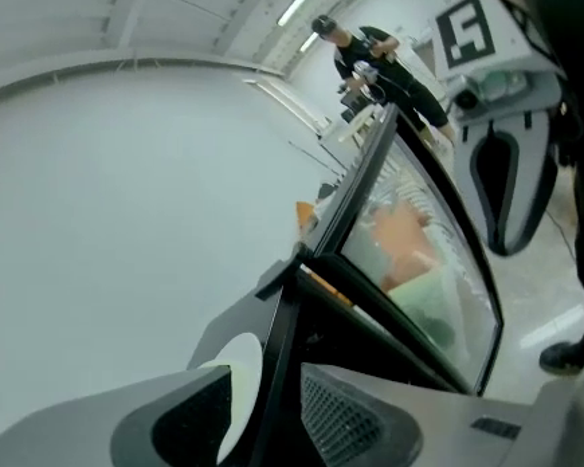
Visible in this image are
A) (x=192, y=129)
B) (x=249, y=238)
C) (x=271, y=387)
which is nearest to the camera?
(x=271, y=387)

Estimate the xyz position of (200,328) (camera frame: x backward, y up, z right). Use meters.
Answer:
(-0.605, -0.324, -0.313)

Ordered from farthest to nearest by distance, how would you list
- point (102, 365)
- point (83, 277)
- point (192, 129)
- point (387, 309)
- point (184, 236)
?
point (192, 129), point (184, 236), point (83, 277), point (102, 365), point (387, 309)

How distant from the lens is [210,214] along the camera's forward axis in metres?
0.933

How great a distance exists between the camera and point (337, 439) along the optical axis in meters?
0.066

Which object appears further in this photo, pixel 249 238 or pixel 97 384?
pixel 249 238

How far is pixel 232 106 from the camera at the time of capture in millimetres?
1882

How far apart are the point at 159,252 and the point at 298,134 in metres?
2.388

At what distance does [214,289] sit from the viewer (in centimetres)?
72.7

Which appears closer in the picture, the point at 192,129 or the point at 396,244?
the point at 396,244

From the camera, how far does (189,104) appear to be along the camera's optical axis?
4.699 feet

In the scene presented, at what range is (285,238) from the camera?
1202mm

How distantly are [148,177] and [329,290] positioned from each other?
95.5cm

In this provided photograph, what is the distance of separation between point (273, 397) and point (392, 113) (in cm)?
50.2

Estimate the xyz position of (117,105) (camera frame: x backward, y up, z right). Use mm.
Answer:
(-926, 867, -1054)

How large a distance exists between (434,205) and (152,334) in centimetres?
85.5

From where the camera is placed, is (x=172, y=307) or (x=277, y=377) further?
(x=172, y=307)

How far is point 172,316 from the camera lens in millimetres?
567

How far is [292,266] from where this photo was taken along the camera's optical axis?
24.9 centimetres

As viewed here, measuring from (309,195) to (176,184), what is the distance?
108.9cm

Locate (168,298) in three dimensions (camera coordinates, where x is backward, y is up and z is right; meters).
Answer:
(-0.592, -0.216, -0.422)

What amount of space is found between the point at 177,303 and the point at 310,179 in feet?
5.406

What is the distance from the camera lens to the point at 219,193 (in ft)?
3.471
